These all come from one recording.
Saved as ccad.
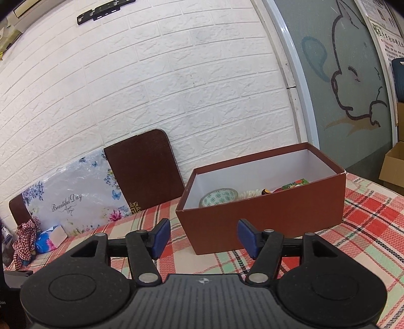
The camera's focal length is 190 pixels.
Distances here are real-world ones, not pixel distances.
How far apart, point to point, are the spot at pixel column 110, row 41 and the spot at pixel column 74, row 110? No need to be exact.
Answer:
Approx. 275 mm
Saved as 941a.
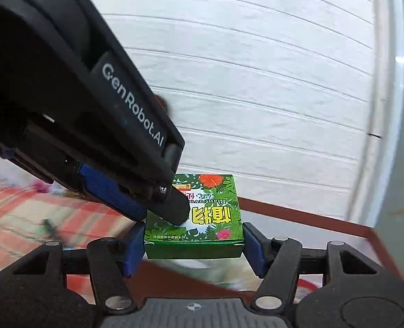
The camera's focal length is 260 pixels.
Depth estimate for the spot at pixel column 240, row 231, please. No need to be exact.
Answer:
Approx. 125 mm
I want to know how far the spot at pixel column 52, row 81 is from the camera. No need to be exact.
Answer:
Approx. 48 mm
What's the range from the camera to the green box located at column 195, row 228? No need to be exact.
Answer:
Approx. 126 mm
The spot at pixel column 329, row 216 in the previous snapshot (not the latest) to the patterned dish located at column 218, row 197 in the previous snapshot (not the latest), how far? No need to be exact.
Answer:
Approx. 260 mm
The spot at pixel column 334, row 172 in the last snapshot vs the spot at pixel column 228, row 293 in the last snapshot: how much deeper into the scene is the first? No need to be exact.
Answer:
Approx. 398 mm
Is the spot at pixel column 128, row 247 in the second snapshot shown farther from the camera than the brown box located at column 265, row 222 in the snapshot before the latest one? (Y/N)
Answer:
N
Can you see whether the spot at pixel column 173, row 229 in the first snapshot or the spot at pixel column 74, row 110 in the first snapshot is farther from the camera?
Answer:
The spot at pixel column 74, row 110 in the first snapshot
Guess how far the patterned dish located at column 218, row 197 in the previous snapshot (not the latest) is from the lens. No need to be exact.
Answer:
Approx. 453 mm
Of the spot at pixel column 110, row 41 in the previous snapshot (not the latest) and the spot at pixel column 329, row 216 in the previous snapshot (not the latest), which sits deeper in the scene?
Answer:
The spot at pixel column 110, row 41 in the previous snapshot (not the latest)
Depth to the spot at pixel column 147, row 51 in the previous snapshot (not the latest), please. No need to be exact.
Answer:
Approx. 498 mm
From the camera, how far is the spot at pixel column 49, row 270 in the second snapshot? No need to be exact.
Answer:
Approx. 64 mm
